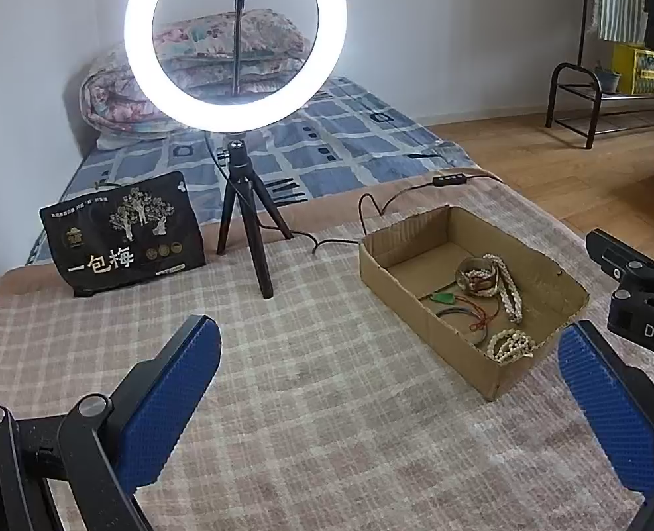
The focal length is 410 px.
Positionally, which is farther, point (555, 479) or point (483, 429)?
point (483, 429)

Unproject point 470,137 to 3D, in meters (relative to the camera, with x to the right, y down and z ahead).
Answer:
(0.672, -0.600, 1.774)

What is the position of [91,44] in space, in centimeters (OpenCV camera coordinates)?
(-91.2, -75.5, 116.3)

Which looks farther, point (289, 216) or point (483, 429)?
point (289, 216)

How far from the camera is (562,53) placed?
182.6cm

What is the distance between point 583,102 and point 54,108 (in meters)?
2.620

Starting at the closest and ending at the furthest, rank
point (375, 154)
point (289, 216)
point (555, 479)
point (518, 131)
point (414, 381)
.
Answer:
1. point (555, 479)
2. point (414, 381)
3. point (289, 216)
4. point (375, 154)
5. point (518, 131)

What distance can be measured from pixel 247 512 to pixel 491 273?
16.23 inches

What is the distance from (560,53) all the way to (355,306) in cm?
222.7

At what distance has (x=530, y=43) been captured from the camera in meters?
1.752

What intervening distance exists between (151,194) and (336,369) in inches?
13.38

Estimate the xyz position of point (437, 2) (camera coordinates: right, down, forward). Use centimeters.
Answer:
(48.1, -119.5, 153.5)

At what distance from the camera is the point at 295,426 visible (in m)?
0.383

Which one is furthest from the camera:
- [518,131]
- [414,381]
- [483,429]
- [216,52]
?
[518,131]

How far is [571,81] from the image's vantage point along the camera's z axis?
176.1cm

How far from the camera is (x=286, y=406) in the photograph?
404 millimetres

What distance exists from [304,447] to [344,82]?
1449 mm

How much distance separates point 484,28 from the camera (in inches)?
65.28

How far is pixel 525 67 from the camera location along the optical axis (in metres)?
1.836

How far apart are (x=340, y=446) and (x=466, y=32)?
6.371 feet

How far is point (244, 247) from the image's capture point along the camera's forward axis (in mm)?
634

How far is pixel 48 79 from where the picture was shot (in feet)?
2.687

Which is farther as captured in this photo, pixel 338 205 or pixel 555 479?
pixel 338 205
